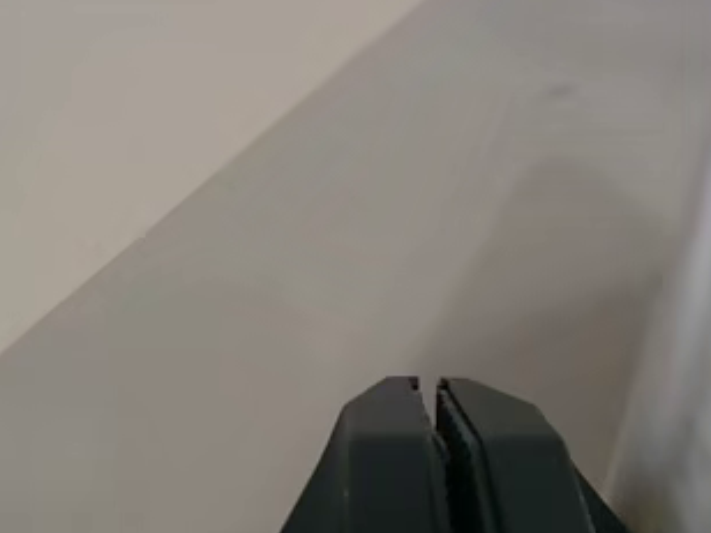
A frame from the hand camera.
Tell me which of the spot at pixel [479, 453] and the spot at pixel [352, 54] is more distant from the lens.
The spot at pixel [352, 54].
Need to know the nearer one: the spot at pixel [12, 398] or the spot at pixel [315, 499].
The spot at pixel [315, 499].
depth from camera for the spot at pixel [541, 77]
Around 35.5cm.
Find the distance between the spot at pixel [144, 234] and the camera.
Around 27.9cm.
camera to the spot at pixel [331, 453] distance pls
Around 7.6cm.
